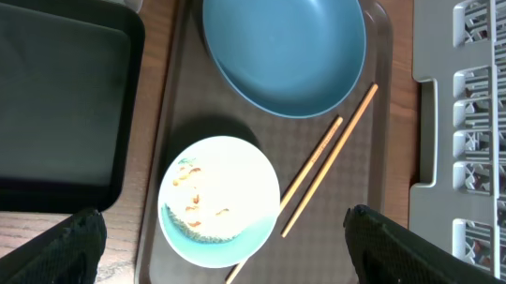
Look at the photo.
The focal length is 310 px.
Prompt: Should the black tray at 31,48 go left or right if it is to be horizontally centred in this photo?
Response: right

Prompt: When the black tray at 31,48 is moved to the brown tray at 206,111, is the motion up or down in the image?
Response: down

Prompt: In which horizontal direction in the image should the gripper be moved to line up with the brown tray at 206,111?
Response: left

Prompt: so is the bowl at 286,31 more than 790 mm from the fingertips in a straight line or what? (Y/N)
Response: N

